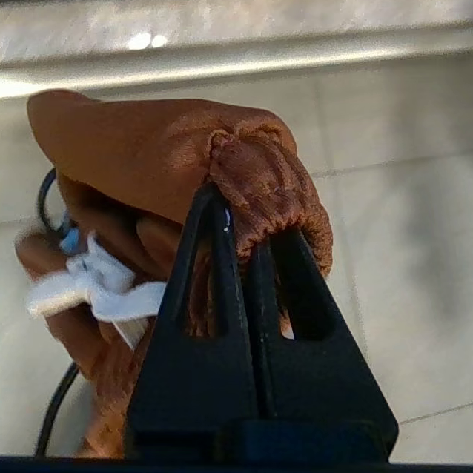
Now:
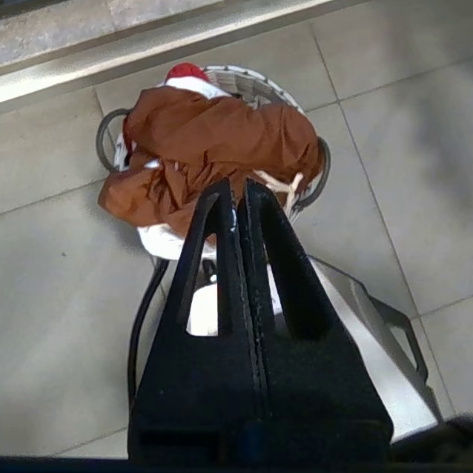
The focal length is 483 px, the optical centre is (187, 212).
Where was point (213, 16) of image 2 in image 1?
[211, 55]
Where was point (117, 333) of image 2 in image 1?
[31, 404]
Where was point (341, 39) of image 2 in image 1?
[345, 105]
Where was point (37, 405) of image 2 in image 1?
out of view
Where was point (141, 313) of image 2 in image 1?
[64, 385]
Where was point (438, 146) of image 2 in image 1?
[429, 241]
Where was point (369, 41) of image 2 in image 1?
[375, 113]
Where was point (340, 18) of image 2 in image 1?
[348, 82]
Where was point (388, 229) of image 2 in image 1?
[363, 325]
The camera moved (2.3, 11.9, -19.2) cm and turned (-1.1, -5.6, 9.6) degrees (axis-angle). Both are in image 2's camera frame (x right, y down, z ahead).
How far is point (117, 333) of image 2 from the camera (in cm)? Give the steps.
Same point in image 1: (31, 404)
Lens distortion: small
Corrected for the turn = (31, 404) rotated by (1.1, 5.6, -9.6) degrees = (114, 408)
Shift in y = 408 - 333 = 75 px
Pixels from centre = 408 - 212 = 196 px
Depth = (focal length * move down - pixels from centre * move ahead) / shift = (483 * 11.9 - 196 * (-19.2)) / 75 = (5747.7 - (-3763.2)) / 75 = 9510.9 / 75 = 126.8 cm
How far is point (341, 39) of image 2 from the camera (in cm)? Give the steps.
Same point in image 1: (345, 105)
Lens distortion: small
Corrected for the turn = (345, 105) rotated by (1.1, 5.6, -9.6) degrees = (378, 61)
Shift in x = 378 - 341 = 37 px
Pixels from centre = 378 - 187 = 191 px
Depth = (focal length * move right - pixels from centre * move ahead) / shift = (483 * 2.3 - 191 * (-19.2)) / 37 = (1110.9 - (-3667.2)) / 37 = 4778.1 / 37 = 129.1 cm
